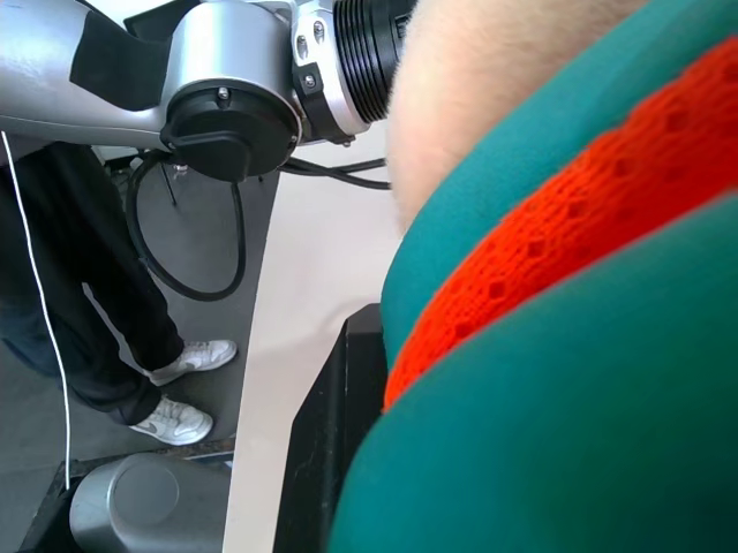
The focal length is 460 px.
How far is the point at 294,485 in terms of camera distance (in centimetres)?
6.7

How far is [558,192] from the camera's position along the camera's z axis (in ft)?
0.178

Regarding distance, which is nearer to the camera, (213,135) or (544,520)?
(544,520)

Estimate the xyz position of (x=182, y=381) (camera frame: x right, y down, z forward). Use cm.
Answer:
(-51.9, 30.5, 130.5)

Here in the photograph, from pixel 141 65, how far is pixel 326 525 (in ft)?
0.782

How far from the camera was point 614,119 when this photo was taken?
0.053m

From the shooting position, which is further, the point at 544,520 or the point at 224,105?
the point at 224,105

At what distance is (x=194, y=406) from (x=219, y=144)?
1.174 metres

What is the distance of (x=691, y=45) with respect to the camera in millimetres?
49

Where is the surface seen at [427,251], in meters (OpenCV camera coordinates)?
(0.009, -0.003, 0.064)

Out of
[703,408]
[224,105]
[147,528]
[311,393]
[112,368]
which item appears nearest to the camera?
[703,408]

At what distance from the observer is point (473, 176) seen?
0.061 m

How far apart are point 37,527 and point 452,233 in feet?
1.518

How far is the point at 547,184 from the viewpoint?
5.5 centimetres

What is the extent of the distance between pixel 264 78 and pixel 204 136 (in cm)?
3.9

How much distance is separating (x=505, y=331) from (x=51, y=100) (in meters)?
0.251

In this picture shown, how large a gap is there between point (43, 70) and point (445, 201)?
233 millimetres

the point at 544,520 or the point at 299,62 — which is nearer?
the point at 544,520

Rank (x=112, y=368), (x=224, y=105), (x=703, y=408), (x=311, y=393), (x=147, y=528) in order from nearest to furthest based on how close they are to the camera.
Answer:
(x=703, y=408)
(x=311, y=393)
(x=224, y=105)
(x=147, y=528)
(x=112, y=368)

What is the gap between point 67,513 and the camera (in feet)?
1.189

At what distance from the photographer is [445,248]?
0.208ft

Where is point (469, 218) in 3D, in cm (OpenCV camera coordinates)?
(1.4, -0.8, 6.1)

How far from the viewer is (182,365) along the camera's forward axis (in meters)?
1.278
